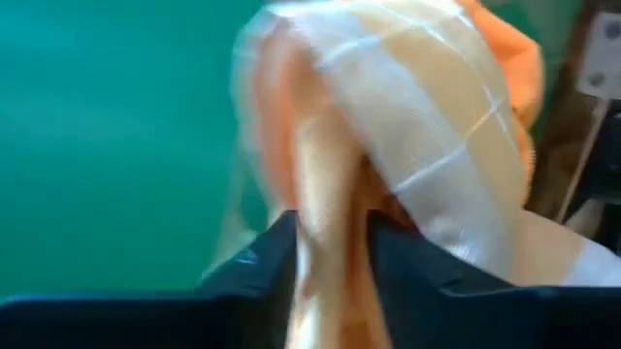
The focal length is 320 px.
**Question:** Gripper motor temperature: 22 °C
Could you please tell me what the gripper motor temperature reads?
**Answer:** The gripper motor temperature reads 22 °C.

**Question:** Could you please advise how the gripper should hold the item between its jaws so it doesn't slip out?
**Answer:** Pinch a thick fold firmly

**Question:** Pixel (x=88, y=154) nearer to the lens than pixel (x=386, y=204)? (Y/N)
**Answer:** N

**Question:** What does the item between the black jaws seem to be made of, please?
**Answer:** Soft fabric

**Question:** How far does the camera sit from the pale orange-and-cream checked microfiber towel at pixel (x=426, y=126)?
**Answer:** 93 mm

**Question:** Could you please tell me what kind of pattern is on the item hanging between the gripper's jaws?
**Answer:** Checks with thin white lines

